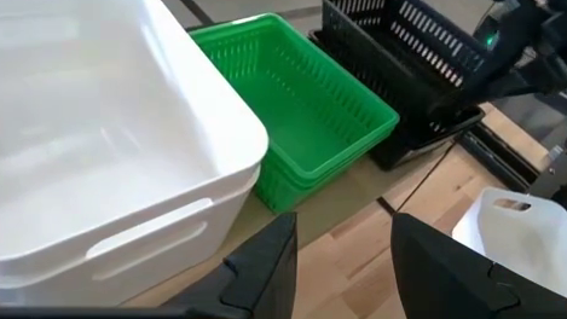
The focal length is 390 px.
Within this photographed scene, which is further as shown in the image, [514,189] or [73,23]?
[514,189]

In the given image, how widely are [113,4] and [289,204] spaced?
0.625ft

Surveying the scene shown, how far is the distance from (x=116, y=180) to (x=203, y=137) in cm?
7.0

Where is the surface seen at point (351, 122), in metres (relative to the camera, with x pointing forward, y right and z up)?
(0.350, 0.061, 0.033)

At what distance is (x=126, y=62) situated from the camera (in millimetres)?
306

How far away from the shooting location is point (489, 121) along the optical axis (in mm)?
745

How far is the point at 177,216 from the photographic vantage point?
19.2 centimetres

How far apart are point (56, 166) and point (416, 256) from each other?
27.8 cm

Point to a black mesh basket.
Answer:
[403,36]

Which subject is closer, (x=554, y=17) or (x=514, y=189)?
(x=554, y=17)

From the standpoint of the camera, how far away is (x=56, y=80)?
0.289 meters

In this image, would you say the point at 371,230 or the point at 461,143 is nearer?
the point at 371,230

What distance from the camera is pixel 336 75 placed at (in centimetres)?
34.4

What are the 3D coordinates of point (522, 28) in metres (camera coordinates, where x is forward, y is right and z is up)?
(0.295, 0.190, 0.104)

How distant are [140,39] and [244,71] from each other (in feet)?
0.365

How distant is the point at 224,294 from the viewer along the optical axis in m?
0.063

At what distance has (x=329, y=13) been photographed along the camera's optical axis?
15.43 inches

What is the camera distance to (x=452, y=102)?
329mm
